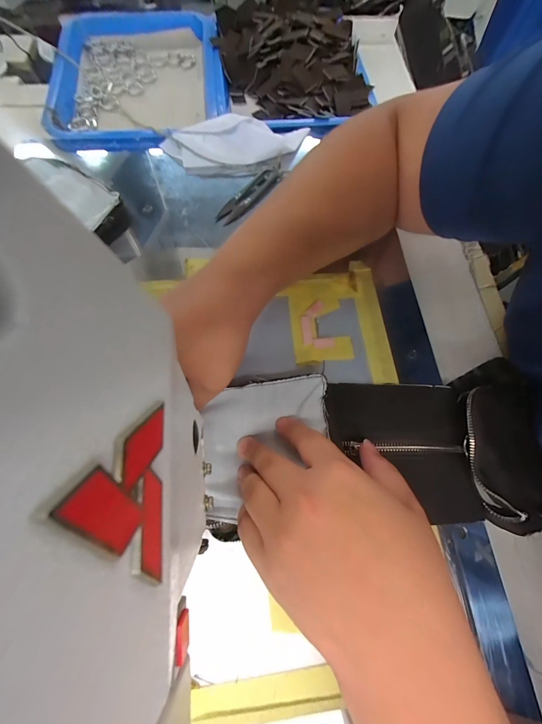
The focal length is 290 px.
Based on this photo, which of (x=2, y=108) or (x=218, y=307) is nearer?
(x=218, y=307)

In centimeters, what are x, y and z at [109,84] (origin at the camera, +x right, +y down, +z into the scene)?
(-24.1, -41.5, 43.5)

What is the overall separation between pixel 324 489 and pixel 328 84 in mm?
523

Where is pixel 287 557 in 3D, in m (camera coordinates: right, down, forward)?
(0.009, 0.105, 0.157)

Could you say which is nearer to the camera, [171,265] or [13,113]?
[171,265]

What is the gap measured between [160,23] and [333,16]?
280mm

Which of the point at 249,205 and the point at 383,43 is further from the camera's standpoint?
the point at 383,43

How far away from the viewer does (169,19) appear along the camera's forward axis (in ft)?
1.521

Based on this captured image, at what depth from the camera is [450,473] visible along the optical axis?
247 millimetres

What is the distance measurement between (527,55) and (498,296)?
0.215 meters

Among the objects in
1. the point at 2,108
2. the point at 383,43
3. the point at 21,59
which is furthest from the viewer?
the point at 383,43

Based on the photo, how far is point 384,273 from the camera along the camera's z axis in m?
0.369

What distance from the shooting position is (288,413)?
0.260 m

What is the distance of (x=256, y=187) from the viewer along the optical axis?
36.0cm

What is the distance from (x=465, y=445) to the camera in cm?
26.3

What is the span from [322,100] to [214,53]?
18.5 cm

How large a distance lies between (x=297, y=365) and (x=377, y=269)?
18.6 centimetres

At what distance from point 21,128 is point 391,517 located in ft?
2.136

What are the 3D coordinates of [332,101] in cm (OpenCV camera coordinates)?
(8.6, -36.3, 40.6)

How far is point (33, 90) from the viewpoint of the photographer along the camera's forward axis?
0.438 m

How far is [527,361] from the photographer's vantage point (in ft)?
0.857

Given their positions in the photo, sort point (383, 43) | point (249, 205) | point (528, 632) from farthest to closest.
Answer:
point (383, 43) > point (249, 205) > point (528, 632)

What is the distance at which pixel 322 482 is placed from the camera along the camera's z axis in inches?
6.64
